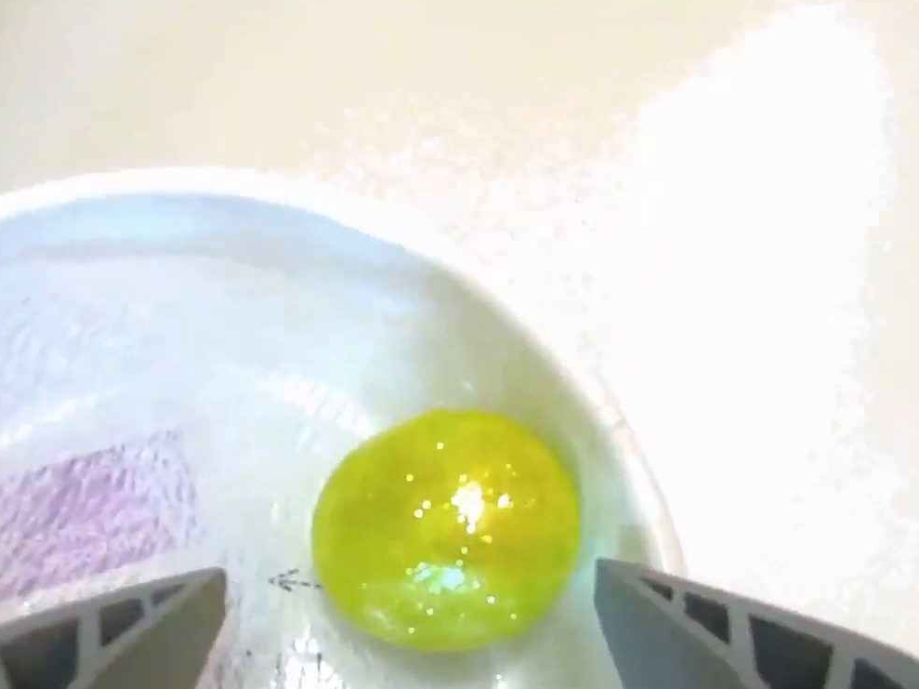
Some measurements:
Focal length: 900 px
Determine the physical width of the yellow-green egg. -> 3.9 cm
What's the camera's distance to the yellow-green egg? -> 12.1 cm
